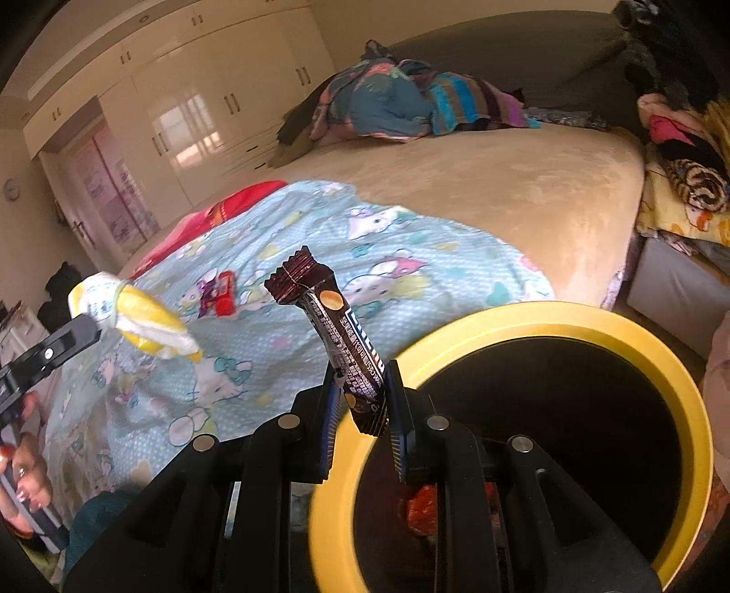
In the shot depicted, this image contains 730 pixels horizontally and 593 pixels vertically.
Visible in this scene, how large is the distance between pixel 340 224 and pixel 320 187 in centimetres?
26.8

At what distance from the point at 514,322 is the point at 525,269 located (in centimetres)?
12.9

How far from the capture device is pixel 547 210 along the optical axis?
0.332 metres

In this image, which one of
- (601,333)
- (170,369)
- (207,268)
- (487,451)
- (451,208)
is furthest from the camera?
(207,268)

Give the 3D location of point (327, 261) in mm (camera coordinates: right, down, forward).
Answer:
(-43, -47, 339)

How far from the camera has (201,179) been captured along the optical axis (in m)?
2.229

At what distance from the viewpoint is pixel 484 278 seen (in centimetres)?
26.6

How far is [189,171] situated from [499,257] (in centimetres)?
284.8

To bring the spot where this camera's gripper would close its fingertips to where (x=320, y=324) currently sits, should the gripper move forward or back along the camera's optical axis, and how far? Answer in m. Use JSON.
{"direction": "back", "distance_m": 0.034}

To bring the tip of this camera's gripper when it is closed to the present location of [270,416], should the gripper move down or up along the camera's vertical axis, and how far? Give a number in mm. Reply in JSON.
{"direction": "down", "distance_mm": 56}

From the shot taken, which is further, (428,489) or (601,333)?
(428,489)

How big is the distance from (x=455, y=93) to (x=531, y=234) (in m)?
0.821

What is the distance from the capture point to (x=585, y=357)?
0.164 metres

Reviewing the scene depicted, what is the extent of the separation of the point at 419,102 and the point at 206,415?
43.97 inches

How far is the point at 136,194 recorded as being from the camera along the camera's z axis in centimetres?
242.8

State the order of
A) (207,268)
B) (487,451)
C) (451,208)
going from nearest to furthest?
(487,451)
(451,208)
(207,268)

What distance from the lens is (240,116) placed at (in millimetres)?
2120

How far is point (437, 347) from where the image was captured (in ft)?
0.630

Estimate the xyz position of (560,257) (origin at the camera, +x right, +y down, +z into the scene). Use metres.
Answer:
(0.256, -0.054, 0.294)

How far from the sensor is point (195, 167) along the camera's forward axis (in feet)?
6.997

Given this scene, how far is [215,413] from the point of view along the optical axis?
0.205 m

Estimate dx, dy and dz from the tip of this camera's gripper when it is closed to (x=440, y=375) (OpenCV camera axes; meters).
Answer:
(0.055, 0.018, 0.062)

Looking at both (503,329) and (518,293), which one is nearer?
(503,329)

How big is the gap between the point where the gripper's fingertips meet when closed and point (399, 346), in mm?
97

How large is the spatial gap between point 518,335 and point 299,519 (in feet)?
0.730

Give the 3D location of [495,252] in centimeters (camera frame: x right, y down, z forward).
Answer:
(15.2, -5.4, 29.3)

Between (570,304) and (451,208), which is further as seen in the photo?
(451,208)
